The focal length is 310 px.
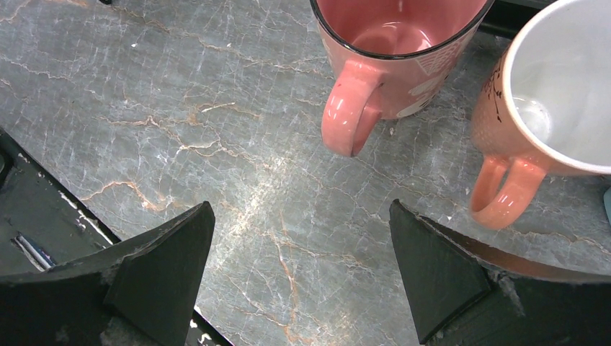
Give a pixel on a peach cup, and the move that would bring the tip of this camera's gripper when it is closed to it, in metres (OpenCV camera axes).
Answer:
[547,108], offset (0.173, -0.063, 0.068)

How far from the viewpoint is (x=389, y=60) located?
5.47 inches

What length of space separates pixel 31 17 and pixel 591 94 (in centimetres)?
51.9

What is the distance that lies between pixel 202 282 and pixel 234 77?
0.187 metres

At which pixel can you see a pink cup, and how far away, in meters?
(393, 65), 0.143 meters

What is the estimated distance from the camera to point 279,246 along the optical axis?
26.3 centimetres

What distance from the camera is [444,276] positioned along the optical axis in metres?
0.091

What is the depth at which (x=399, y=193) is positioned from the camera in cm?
24.6

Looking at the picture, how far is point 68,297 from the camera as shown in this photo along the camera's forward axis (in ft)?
0.190

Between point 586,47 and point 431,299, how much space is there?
16.7 cm

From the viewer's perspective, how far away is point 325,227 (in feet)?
0.840

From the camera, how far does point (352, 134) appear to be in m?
0.153

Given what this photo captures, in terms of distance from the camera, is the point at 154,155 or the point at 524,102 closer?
the point at 524,102

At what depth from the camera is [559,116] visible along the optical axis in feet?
0.694

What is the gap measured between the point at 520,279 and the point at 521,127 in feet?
0.343

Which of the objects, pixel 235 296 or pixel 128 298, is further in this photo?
pixel 235 296

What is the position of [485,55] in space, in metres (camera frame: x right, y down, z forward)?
(0.141, -0.092, 0.240)

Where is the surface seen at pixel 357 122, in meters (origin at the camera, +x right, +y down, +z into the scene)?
(0.025, -0.024, 0.149)

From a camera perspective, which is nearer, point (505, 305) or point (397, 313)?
point (505, 305)
